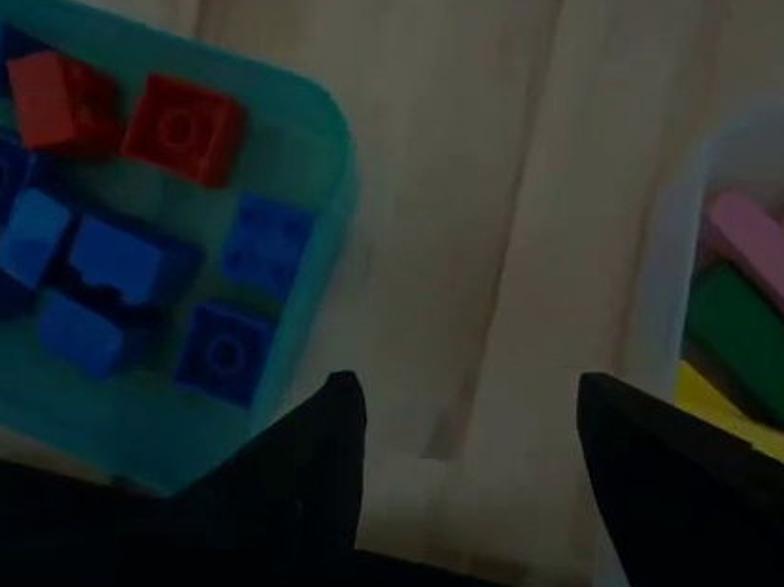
On which side should I place a label so it stays clear of the red block at (184, 136), left or right?
right
Which way does the red block at (184, 136) travel if it's shoved outward, away from the photo's middle, right or left?
left
